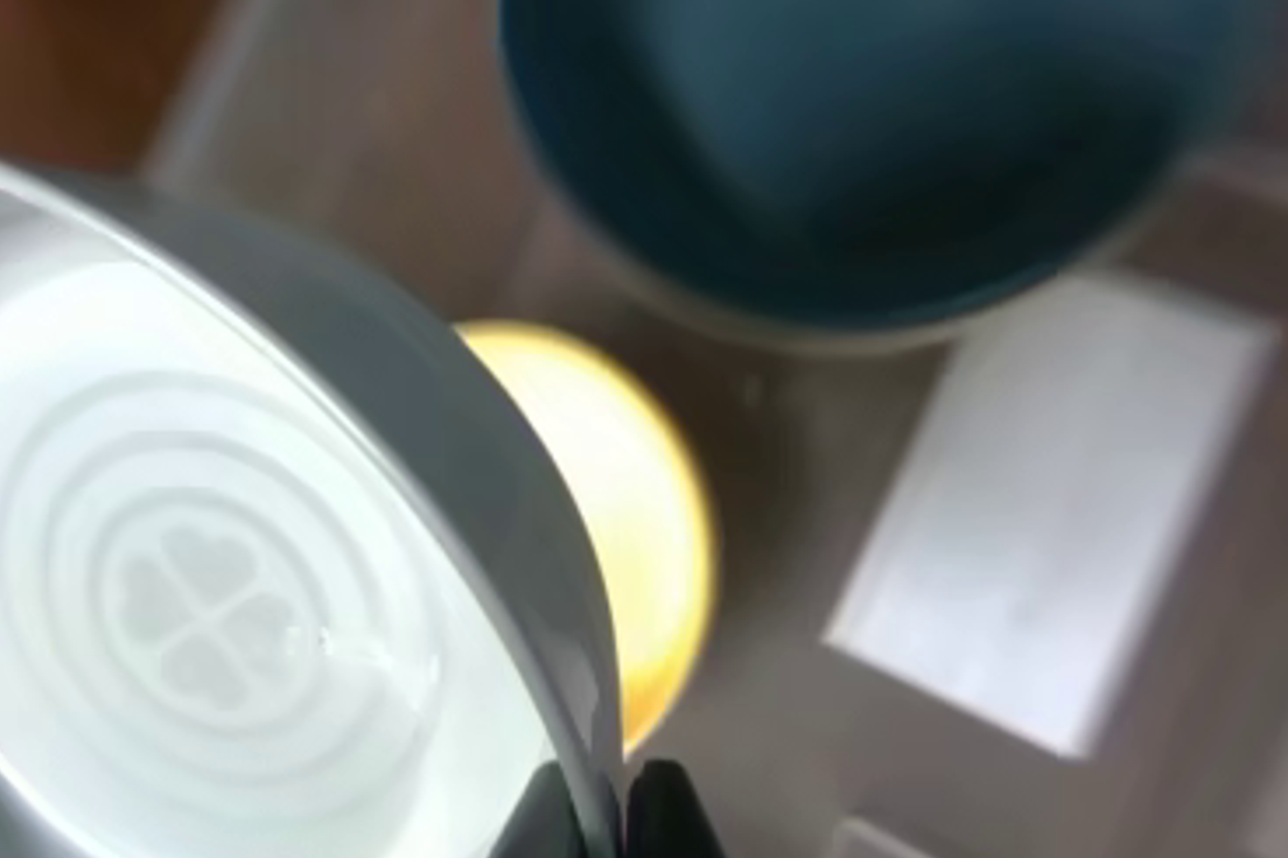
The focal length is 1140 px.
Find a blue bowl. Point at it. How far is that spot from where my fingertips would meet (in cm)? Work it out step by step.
Where the fingertips would meet: pixel (596, 857), depth: about 9.5 cm
Blue bowl: pixel (876, 26), depth: about 29.9 cm
Forward = object depth - fingertip depth = 29.9 - 9.5 = 20.4 cm
Right of the fingertips: about 7.4 cm
Down from the fingertips: about -14.4 cm
Total distance = sqrt(forward^2 + right^2 + down^2) = sqrt(20.4^2 + 7.4^2 + (-14.4)^2) = 26.0 cm
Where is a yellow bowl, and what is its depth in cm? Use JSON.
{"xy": [603, 429], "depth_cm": 30.1}
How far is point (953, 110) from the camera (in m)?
0.295
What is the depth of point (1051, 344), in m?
0.304
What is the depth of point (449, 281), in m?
0.362
